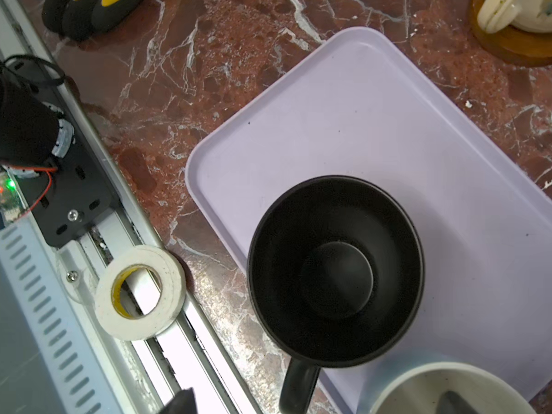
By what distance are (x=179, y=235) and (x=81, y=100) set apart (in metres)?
0.180

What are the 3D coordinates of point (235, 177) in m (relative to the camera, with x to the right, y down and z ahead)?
(-0.035, -0.024, 0.288)

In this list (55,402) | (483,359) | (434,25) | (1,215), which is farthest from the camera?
(1,215)

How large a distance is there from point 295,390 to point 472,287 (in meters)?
0.163

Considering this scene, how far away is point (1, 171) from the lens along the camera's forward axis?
0.334 metres

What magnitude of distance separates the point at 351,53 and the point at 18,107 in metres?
0.287

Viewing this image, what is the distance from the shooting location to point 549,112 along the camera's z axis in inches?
9.74

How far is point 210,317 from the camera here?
26.2 cm

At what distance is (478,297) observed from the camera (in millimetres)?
219

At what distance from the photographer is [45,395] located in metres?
0.271

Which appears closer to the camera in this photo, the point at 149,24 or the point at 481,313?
the point at 481,313

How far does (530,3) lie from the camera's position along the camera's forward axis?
0.729 feet

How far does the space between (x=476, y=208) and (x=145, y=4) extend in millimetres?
390

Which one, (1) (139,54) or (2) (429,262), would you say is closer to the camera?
(2) (429,262)

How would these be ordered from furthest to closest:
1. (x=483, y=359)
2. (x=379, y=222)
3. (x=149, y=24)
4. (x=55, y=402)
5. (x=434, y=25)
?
(x=149, y=24) > (x=434, y=25) > (x=55, y=402) > (x=483, y=359) > (x=379, y=222)

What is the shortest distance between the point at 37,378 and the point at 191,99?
0.868 feet

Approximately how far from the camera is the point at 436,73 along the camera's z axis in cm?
27.9

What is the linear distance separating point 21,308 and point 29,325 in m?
0.017

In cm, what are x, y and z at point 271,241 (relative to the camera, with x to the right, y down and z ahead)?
(-0.2, 1.9, 18.0)

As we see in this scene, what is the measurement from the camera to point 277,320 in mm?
166

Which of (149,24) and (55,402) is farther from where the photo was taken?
(149,24)

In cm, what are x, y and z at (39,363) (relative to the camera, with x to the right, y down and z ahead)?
(-19.8, 12.5, 28.0)

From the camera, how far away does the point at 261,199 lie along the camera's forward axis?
0.278 meters
